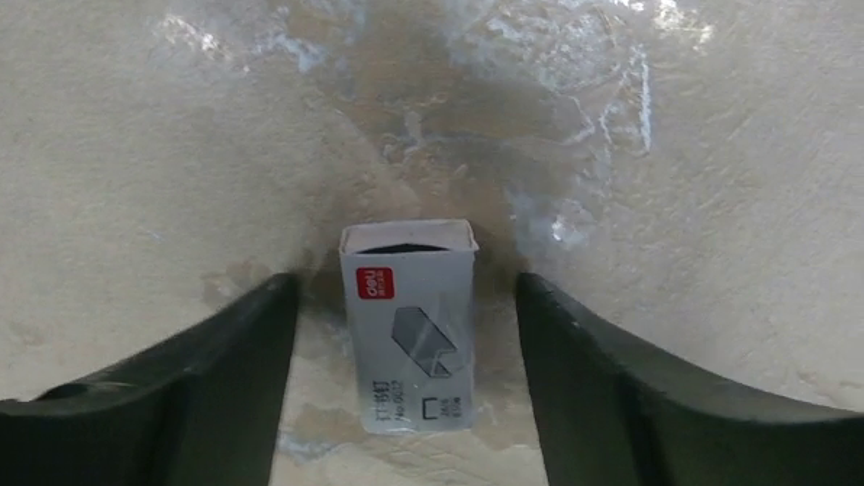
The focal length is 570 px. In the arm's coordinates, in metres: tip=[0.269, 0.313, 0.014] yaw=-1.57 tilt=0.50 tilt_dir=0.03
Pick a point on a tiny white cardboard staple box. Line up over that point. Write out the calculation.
Tiny white cardboard staple box: at (408, 325)
Going straight down, the gripper lands at: (406, 286)
Offset right in the image ≈ 0.001 m
Offset up in the image ≈ -0.002 m
Image right, in the arm's axes = (cos(yaw), sin(yaw)) = (cos(-1.57), sin(-1.57)) = (0.001, -1.000)
Image up, in the arm's axes = (-sin(yaw), cos(yaw)) = (1.000, 0.001)
Move = offset right × image right + offset up × image up = 0.001 × (0.001, -1.000) + (-0.002) × (1.000, 0.001) = (-0.002, -0.001) m
New position = tip + move = (0.269, 0.313) + (-0.002, -0.001) = (0.267, 0.312) m
Length of the move = √((-0.002)² + (-0.001)²) = 0.002 m
Lined up already (within 0.02 m)? 0.002 < 0.02, so yes
